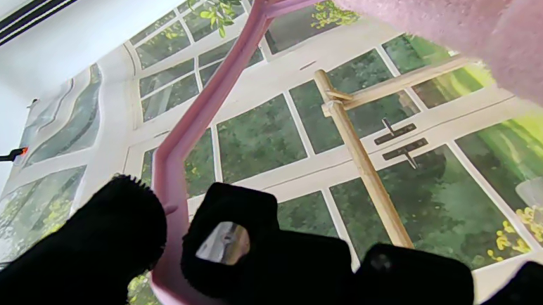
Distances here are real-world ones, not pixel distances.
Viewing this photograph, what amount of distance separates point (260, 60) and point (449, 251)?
0.608 meters

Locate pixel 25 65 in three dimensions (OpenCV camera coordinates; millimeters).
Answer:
(-670, -238, 1041)

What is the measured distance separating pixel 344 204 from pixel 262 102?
32.5 centimetres

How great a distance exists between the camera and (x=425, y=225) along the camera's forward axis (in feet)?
1.759

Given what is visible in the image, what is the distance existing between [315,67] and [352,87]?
111 millimetres

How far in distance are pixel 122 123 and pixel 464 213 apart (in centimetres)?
73.4

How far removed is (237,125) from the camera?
2.626 feet

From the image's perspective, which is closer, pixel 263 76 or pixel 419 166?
pixel 419 166

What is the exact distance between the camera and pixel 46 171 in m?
0.860

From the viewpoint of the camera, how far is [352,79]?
791mm

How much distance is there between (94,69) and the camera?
1113 mm

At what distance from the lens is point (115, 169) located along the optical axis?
79.3cm

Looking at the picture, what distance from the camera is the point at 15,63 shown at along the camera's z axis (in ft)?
3.369

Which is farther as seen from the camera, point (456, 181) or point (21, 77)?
point (21, 77)

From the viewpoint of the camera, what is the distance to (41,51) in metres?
1.042

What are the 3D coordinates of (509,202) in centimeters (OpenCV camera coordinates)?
(32.1, 6.8, 52.9)
